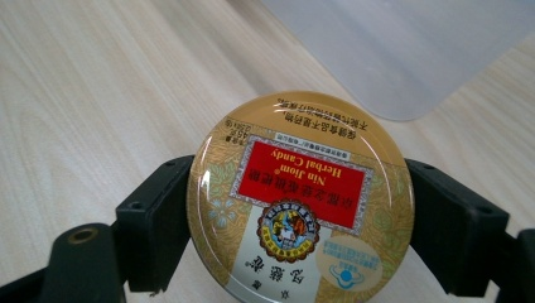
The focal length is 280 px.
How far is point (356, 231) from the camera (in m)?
0.076
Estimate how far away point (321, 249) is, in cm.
7.5
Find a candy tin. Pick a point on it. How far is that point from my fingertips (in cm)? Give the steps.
Where the fingertips would meet: at (288, 167), depth: about 11.2 cm
Candy tin: at (302, 205), depth: about 7.8 cm
Ahead = object depth - fingertip depth = 7.8 - 11.2 = -3.4 cm
Right of the fingertips: about 0.1 cm
Down from the fingertips: about 0.9 cm
Straight-line distance = sqrt(ahead^2 + right^2 + down^2) = sqrt((-3.4)^2 + 0.1^2 + 0.9^2) = 3.5 cm
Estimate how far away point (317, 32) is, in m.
0.185
